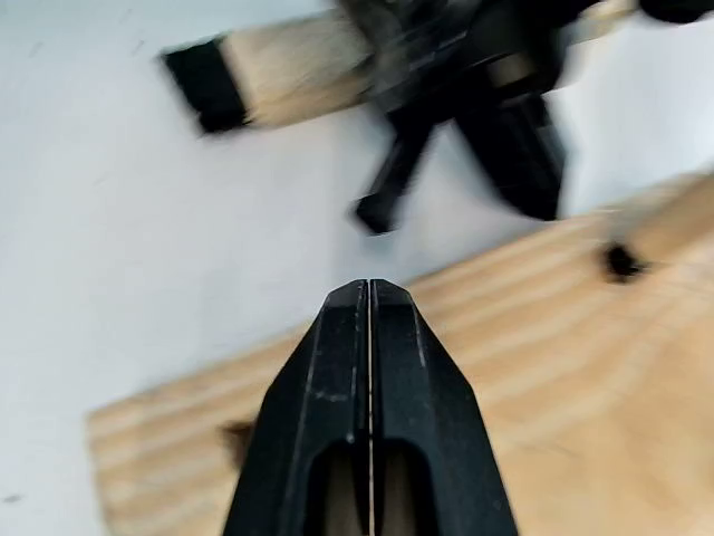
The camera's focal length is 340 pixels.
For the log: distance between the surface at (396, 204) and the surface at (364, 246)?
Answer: 2.2 cm
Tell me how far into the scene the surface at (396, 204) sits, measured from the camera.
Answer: 13.9 cm
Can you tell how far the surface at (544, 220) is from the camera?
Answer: 15.2 cm
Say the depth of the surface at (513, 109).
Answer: 13.0 cm
